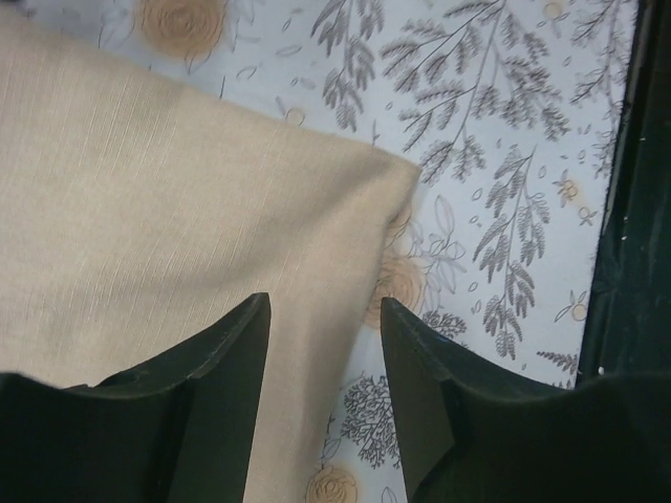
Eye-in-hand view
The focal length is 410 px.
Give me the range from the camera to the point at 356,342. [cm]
The depth is 20.7 cm.
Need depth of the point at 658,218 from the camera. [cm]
Close to 21.5 cm.
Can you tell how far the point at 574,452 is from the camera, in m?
That's 0.039 m.
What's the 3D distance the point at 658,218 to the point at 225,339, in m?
Close to 0.235 m.
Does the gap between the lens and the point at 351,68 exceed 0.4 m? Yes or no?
no
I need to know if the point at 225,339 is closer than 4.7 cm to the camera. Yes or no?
no
